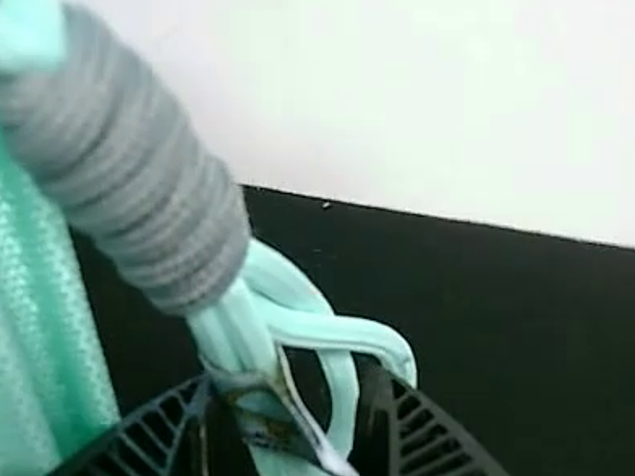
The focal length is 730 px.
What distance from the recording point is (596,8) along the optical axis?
279mm

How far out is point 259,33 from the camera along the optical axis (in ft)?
1.046

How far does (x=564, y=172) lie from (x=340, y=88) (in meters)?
0.100

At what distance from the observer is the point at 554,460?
0.235 m

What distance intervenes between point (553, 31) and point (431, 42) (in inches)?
1.80

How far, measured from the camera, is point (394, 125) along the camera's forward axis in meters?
0.321

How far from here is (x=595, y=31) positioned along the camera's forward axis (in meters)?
0.284

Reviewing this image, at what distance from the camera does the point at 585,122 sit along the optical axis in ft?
0.992

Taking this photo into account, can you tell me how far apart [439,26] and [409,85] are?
0.086 ft

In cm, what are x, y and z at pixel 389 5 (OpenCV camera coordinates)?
(2.8, -9.2, 30.2)

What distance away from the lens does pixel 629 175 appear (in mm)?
306

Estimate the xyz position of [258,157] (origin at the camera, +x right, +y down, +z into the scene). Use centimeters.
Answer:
(-2.7, -3.6, 33.4)

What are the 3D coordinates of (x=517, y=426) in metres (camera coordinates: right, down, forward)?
(0.067, 0.064, 0.246)

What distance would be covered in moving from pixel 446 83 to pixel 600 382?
13.3 cm

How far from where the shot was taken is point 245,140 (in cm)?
33.3

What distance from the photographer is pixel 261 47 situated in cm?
32.0
